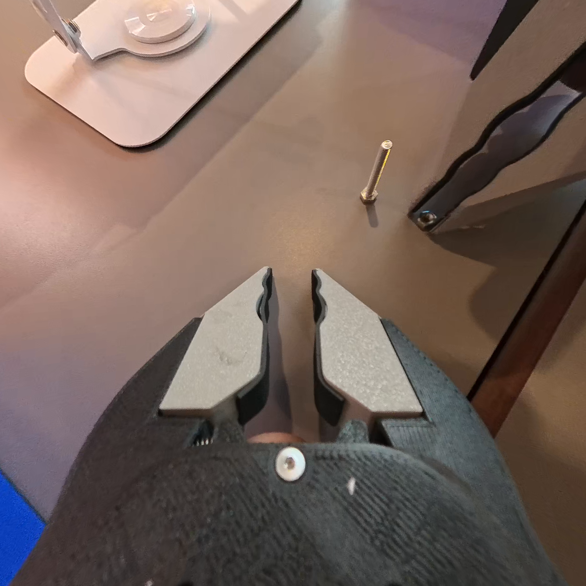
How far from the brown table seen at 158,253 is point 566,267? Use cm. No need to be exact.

26 centimeters

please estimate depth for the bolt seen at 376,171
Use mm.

140 millimeters

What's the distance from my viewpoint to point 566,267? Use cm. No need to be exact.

15 centimeters

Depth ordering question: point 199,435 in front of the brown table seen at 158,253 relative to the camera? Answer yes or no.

yes

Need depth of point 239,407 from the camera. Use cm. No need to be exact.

7 centimeters

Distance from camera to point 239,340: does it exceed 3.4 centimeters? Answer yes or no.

yes

